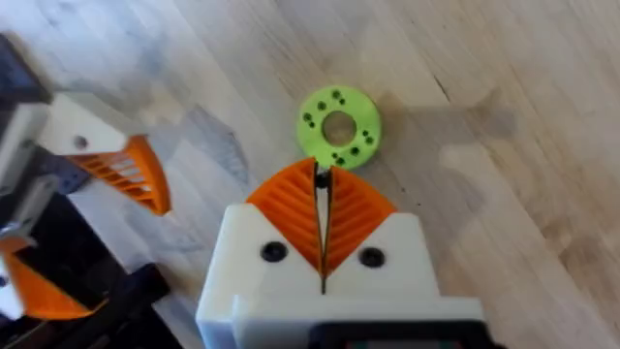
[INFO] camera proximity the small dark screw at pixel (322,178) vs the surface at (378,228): the surface at (378,228)
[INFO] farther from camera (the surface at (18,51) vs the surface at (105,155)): the surface at (18,51)
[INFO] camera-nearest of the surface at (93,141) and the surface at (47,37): the surface at (93,141)
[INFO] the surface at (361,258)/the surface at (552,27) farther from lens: the surface at (552,27)
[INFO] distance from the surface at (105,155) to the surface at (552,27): 41.4 cm
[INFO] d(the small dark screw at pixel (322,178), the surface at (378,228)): 4.2 cm
